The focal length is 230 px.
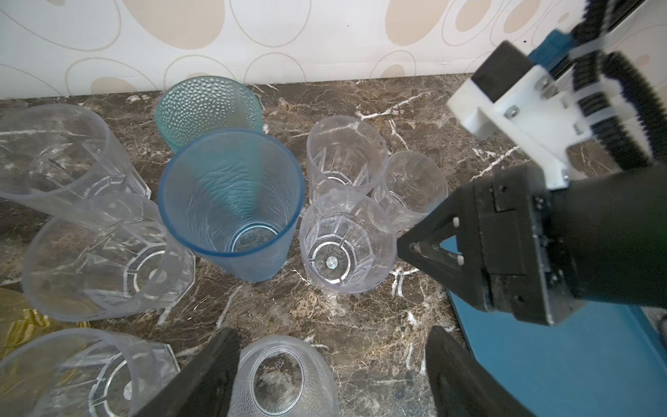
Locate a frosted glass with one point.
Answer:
(284, 378)

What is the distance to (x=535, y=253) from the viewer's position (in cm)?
9.9

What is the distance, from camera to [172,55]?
1.038 ft

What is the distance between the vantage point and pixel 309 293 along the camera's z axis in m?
0.258

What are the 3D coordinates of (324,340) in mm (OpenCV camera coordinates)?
(-6, 129, 243)

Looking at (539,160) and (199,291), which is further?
(199,291)

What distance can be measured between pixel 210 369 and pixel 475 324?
0.974 ft

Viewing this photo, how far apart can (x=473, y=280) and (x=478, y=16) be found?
1.569ft

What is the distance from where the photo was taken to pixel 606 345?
290 millimetres

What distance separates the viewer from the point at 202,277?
0.810 ft

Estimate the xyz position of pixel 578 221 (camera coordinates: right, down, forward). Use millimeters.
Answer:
(111, 6, 105)

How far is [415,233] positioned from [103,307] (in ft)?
0.789

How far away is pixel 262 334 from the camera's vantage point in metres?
0.235

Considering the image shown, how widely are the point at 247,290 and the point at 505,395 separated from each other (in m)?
0.232

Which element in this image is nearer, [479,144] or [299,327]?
[299,327]

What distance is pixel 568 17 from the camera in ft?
1.505

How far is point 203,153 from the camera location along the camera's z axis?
6.29 inches

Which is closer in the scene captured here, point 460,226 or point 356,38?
point 460,226
